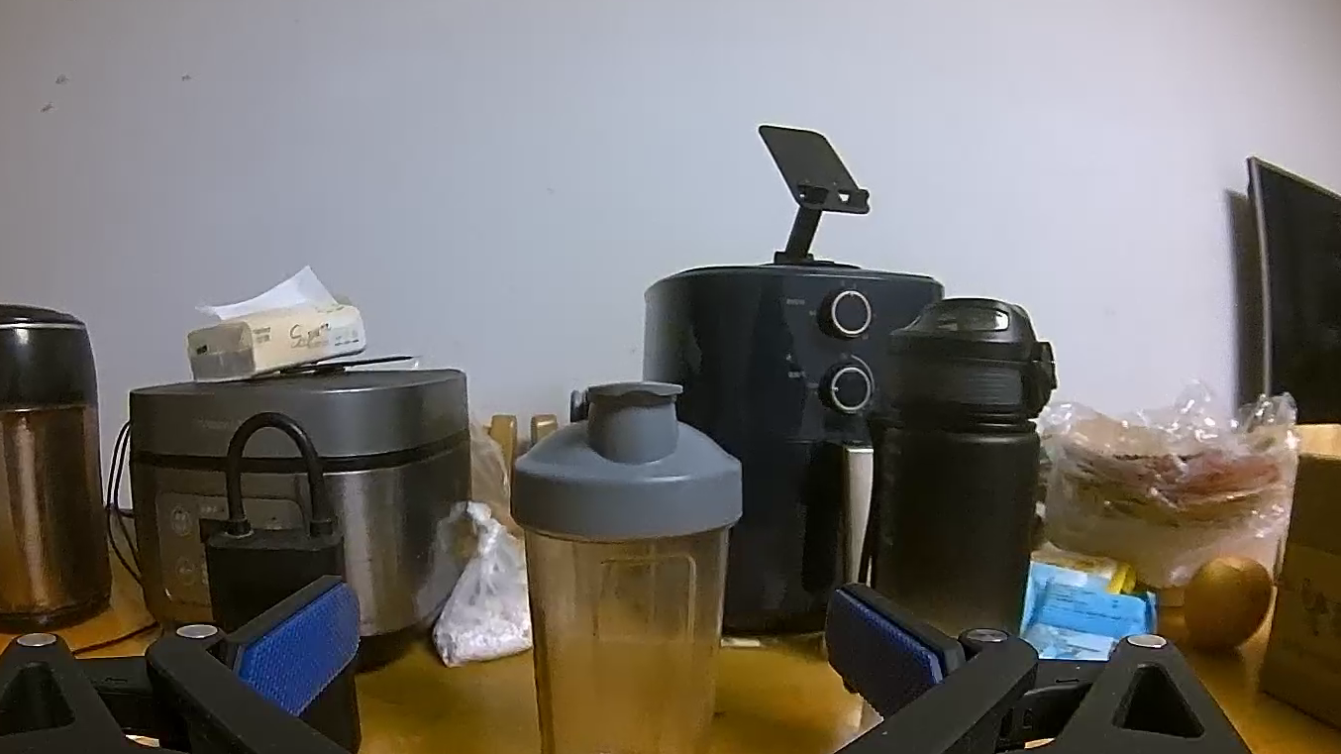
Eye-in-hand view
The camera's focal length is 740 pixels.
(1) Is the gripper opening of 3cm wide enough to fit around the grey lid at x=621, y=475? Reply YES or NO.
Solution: NO.
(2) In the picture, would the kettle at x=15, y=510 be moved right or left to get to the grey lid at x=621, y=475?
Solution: Right.
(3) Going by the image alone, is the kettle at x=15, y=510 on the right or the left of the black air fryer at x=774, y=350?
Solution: Left.
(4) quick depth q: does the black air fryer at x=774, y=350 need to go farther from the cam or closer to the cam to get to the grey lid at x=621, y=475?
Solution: Closer.
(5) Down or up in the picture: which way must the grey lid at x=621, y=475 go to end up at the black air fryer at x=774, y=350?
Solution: Up.
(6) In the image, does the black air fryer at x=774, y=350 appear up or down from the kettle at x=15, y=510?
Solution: Up.
